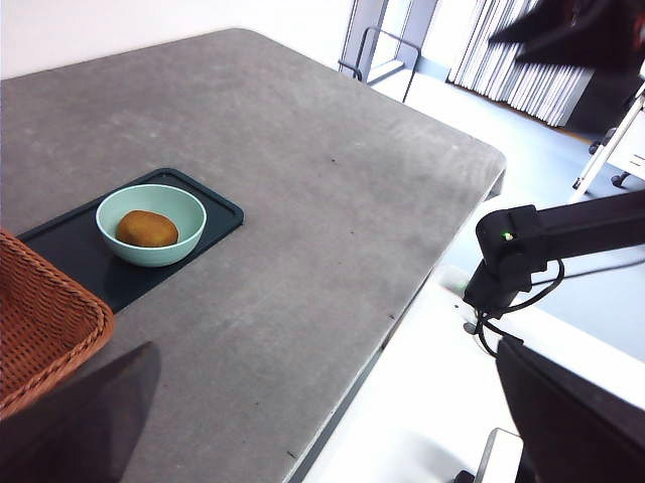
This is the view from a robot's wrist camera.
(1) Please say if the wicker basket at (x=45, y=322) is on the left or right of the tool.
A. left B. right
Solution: A
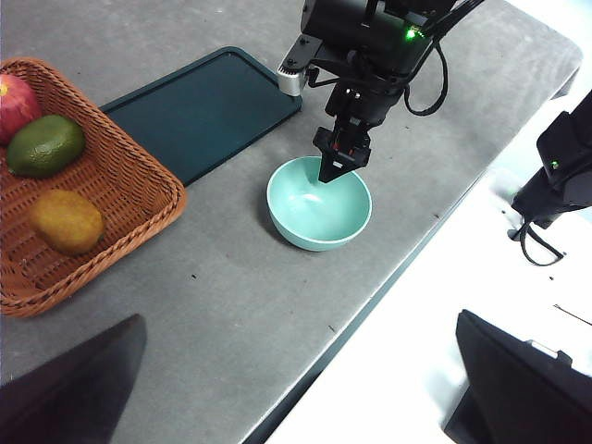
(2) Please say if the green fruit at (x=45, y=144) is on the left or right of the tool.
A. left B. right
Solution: A
